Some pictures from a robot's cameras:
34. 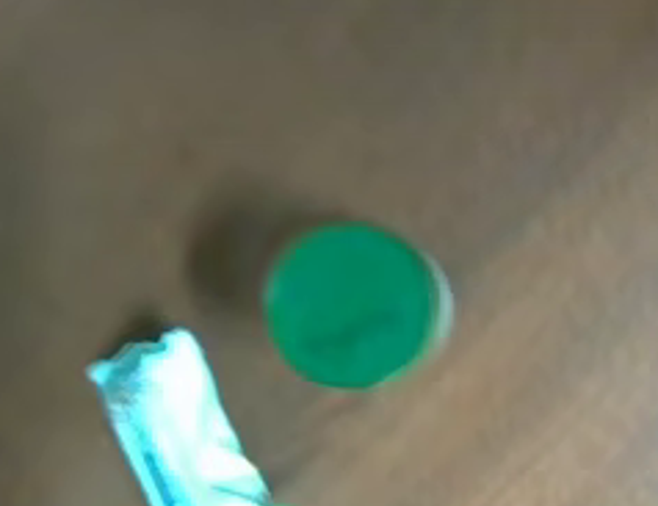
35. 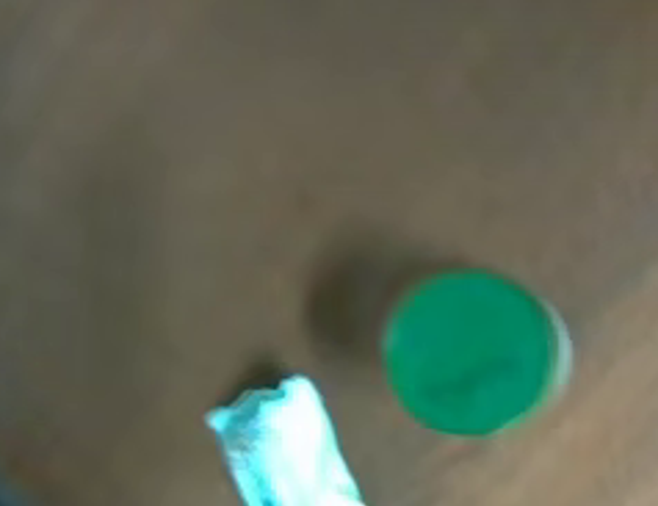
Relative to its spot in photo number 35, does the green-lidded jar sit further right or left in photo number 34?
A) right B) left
B

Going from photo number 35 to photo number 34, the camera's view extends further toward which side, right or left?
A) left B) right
B

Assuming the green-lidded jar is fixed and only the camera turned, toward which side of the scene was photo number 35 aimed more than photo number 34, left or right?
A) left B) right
A

